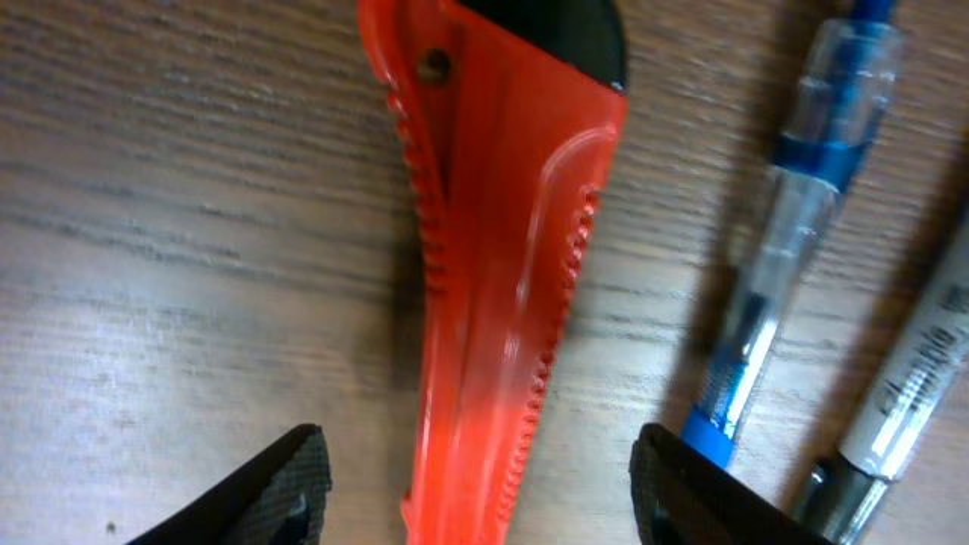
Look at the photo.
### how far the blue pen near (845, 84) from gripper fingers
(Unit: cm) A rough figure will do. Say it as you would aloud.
nine centimetres

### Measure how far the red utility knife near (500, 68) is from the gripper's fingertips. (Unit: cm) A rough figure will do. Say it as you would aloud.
seven centimetres

